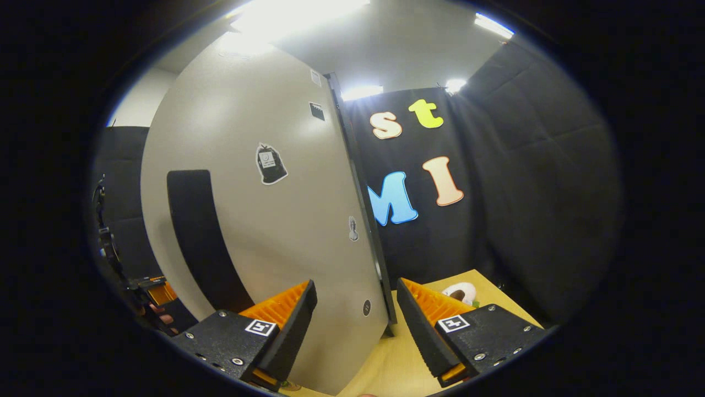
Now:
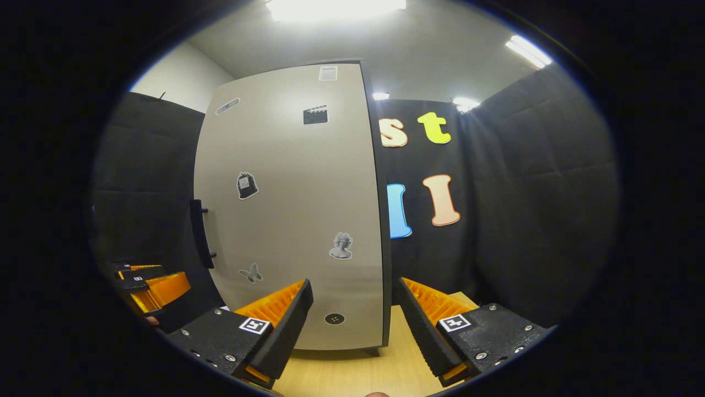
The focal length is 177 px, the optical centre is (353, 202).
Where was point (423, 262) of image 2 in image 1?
[435, 243]
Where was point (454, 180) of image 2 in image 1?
[452, 160]
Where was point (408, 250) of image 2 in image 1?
[418, 232]
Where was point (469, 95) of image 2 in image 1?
[455, 77]
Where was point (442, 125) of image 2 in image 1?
[432, 110]
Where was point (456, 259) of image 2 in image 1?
[467, 237]
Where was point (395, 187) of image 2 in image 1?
[396, 175]
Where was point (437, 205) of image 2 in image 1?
[439, 187]
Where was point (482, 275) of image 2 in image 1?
[495, 250]
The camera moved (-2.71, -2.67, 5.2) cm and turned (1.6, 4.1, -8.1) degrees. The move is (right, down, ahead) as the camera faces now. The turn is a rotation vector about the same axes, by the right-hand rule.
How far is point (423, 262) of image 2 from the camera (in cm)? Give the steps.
In image 1: (435, 243)
Lens distortion: too large to triangulate
Depth by eye ≈ 80.8 cm
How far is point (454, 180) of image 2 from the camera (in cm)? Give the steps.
In image 1: (452, 160)
Lens distortion: too large to triangulate
Depth by eye ≈ 86.7 cm
